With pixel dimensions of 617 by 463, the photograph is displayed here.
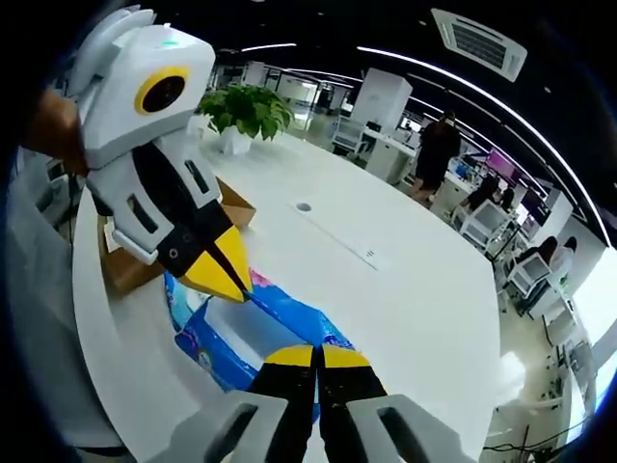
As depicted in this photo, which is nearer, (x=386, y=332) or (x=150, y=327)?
(x=150, y=327)

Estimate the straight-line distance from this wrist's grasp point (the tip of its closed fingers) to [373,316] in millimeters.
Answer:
244

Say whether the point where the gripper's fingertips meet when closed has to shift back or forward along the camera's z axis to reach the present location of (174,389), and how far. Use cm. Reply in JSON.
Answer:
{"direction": "forward", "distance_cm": 3.7}

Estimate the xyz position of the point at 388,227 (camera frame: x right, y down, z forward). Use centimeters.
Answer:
(21.9, -6.6, 59.9)

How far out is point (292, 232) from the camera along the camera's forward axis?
1.484ft

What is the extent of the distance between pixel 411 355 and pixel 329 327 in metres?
0.269

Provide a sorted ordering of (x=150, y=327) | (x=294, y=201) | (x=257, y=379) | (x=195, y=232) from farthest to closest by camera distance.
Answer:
(x=294, y=201) → (x=150, y=327) → (x=195, y=232) → (x=257, y=379)

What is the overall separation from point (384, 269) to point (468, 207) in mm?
2188

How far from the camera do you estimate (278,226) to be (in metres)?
0.455

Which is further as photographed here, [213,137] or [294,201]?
[213,137]

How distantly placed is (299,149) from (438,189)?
2.269 m

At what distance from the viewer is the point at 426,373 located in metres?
0.275

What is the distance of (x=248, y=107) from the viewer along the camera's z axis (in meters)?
0.560

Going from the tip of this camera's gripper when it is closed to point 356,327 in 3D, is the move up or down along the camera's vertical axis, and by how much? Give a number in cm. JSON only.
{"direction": "down", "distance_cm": 7.6}

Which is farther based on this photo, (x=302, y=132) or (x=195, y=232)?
(x=302, y=132)

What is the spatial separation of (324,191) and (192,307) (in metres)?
0.535

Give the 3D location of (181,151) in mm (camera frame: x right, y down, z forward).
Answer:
(-87, -63, 99)

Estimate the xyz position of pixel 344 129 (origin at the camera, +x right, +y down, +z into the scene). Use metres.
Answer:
(0.457, -1.951, 2.915)

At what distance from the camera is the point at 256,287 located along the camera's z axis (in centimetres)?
13.8

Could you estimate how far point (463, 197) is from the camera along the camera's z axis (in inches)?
88.76

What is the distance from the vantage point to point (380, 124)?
4448 millimetres

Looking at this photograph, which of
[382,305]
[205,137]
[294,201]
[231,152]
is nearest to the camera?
[382,305]

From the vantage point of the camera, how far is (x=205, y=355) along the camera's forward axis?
0.118 m

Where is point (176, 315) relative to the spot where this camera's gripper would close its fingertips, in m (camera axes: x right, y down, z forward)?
(-0.198, 0.034, 0.087)

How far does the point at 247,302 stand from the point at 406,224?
2.141 feet

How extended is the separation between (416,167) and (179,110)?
9.401ft

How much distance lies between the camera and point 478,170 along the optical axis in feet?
14.874
